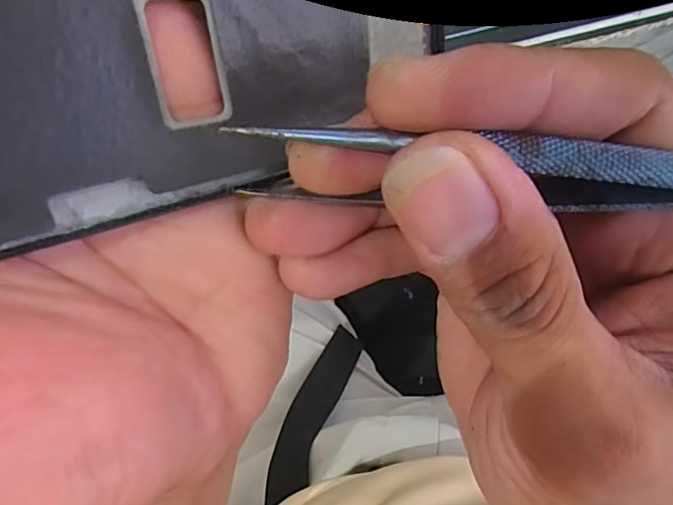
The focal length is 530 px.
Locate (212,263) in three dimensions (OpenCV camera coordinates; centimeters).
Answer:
(-2.3, 0.2, 10.3)

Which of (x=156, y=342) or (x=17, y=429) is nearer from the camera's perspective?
(x=17, y=429)

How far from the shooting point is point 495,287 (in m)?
0.087

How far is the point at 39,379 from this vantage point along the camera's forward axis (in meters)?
0.077

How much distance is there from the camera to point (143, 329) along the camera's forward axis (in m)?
0.095

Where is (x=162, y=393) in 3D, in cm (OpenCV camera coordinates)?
(-2.9, 2.4, 9.3)

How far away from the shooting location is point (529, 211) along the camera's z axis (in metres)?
0.085

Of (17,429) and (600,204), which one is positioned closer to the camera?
(17,429)

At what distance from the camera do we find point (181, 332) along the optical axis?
102 mm

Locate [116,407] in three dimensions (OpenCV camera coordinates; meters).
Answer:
(-0.033, 0.024, 0.085)

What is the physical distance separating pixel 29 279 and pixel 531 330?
8.0 centimetres

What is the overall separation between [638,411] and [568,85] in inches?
2.30

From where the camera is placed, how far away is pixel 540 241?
8.7cm

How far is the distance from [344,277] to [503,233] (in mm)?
38

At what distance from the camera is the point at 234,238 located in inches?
4.10

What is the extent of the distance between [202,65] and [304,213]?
1.18 inches

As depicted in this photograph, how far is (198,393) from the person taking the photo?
101 millimetres

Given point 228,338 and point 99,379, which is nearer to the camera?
point 99,379

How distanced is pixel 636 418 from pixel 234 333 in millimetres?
78

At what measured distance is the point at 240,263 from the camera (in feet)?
0.349
